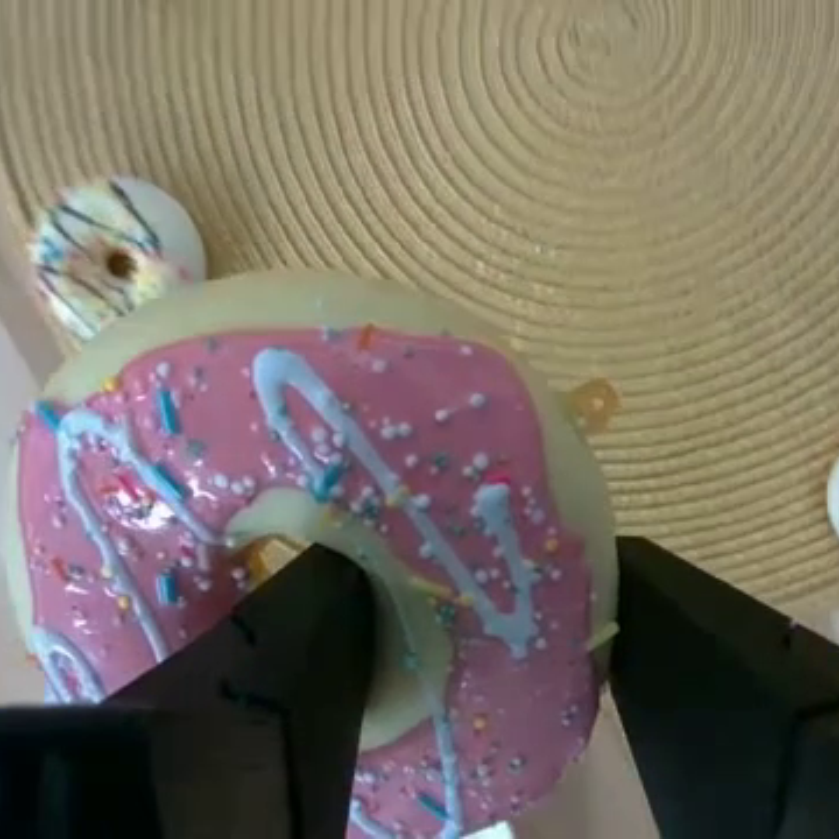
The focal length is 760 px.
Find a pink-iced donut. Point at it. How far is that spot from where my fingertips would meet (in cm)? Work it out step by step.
Where the fingertips would meet: at (493, 558), depth ≈ 11.0 cm
Pink-iced donut: at (301, 406), depth ≈ 7.8 cm
Ahead = object depth − fingertip depth = 7.8 − 11.0 = -3.2 cm
Right of the fingertips ≈ -2.3 cm
Down from the fingertips ≈ -2.1 cm
Distance = √(ahead² + right² + down²) = √((-3.2)² + (-2.3)² + (-2.1)²) = 4.5 cm
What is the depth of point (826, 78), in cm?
20.2
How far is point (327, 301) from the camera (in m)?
0.08
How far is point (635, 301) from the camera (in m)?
0.22
